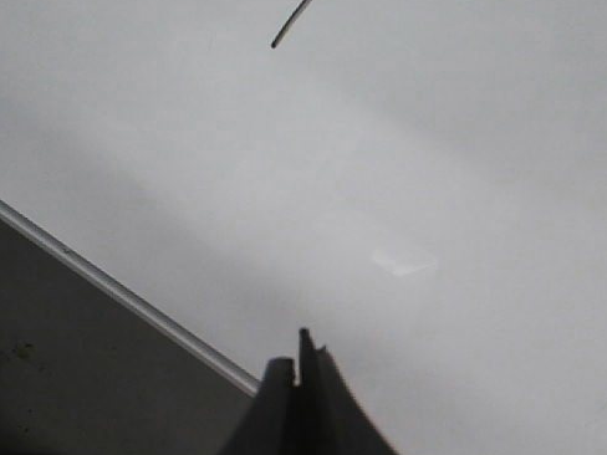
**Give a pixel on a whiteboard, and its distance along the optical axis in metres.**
(494, 262), 0.317 m

